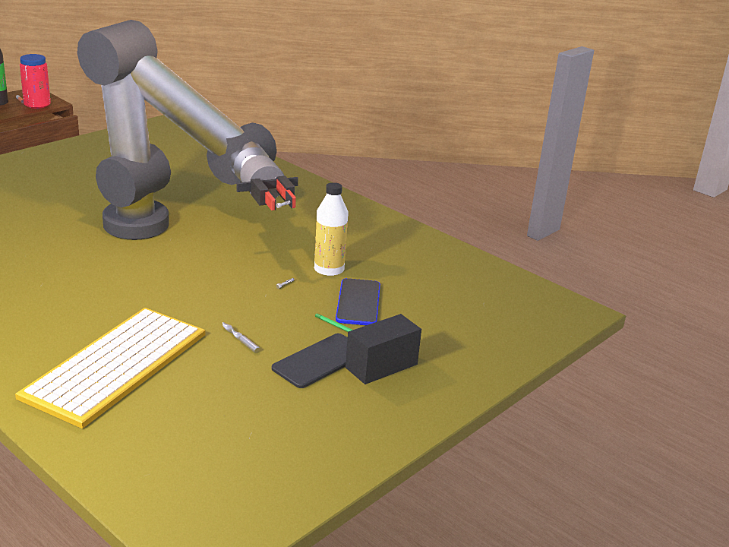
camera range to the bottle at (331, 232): 1.78 m
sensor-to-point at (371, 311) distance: 1.70 m
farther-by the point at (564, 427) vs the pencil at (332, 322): 1.21 m
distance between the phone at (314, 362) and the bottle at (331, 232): 0.32 m
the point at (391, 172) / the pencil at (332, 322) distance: 2.93 m
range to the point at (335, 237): 1.79 m
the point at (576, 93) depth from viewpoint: 3.74 m
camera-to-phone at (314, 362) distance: 1.55 m
